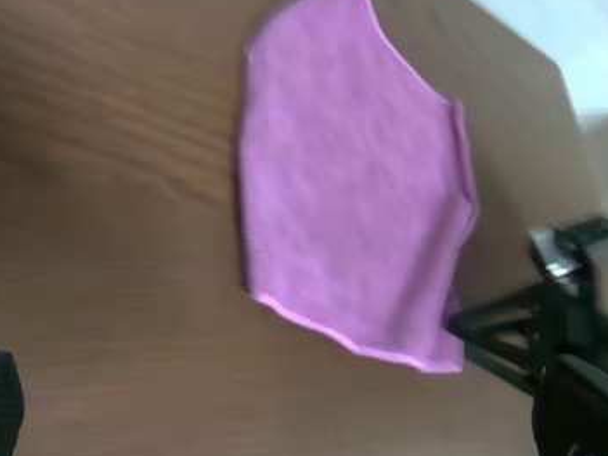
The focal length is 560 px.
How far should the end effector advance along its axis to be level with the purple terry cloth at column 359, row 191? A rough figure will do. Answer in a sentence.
To be level with the purple terry cloth at column 359, row 191, the gripper must still advance 0.33 meters.
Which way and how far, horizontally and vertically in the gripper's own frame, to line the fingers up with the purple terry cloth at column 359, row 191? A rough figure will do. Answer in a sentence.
Aligning the claw with the purple terry cloth at column 359, row 191 in the tool frame takes 0.07 meters right and 0.13 meters down.
